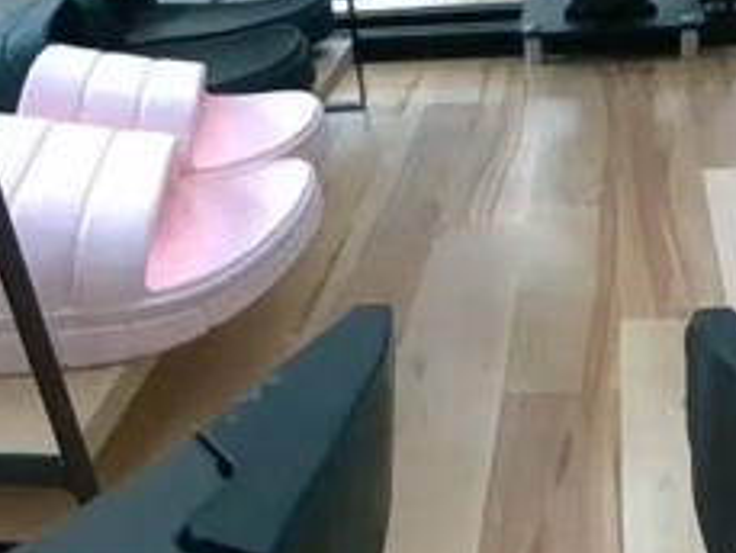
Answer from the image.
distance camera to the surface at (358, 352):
9.4 cm
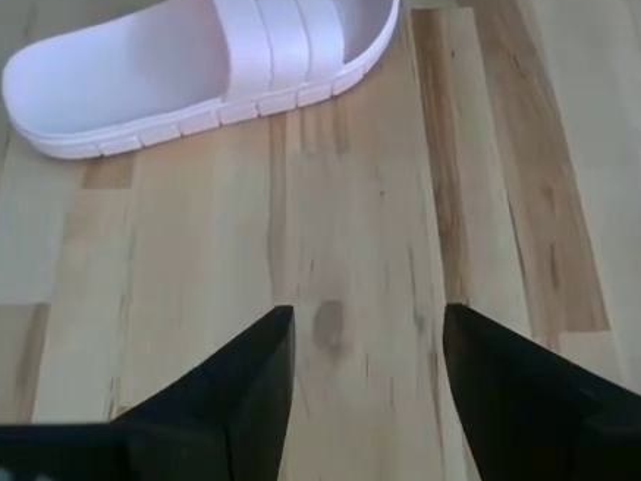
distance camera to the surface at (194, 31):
30.1 cm
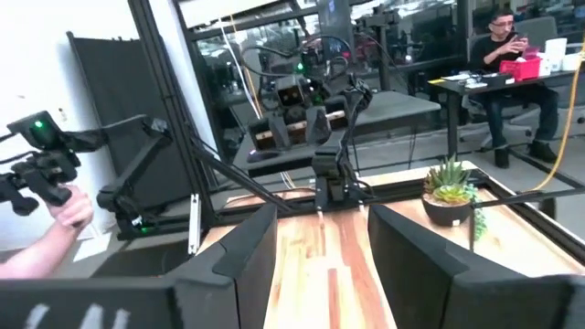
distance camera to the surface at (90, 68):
284.4 cm
